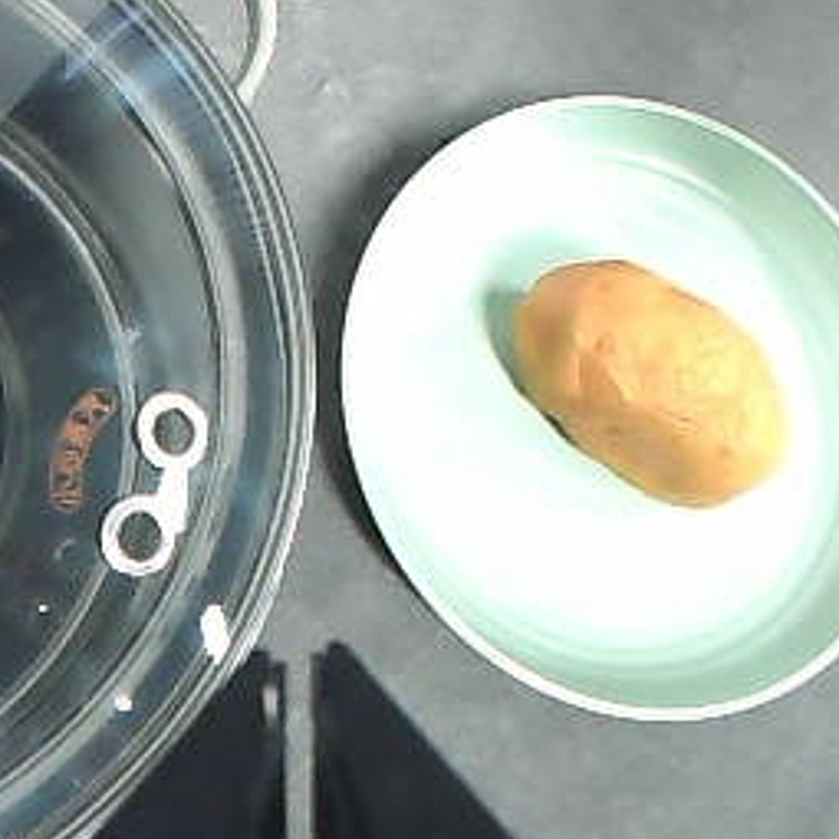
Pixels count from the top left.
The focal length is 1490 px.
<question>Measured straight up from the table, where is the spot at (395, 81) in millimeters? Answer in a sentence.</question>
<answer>Relative to the table, the height of the spot at (395, 81) is 0 mm.</answer>
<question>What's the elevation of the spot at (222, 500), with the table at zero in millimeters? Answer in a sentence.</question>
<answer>The spot at (222, 500) is 138 mm above the table.</answer>
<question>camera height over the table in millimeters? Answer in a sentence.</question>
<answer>The camera is 451 mm above the table.</answer>
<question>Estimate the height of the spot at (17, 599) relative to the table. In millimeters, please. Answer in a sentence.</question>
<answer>Relative to the table, the height of the spot at (17, 599) is 56 mm.</answer>
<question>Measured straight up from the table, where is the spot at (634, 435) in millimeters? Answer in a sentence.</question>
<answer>The spot at (634, 435) is 40 mm above the table.</answer>
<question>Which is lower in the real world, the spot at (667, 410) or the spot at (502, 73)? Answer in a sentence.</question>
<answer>The one that's lower is the spot at (502, 73).</answer>
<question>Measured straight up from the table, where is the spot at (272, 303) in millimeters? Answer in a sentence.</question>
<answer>Measured up from the table, the spot at (272, 303) is at 141 mm.</answer>
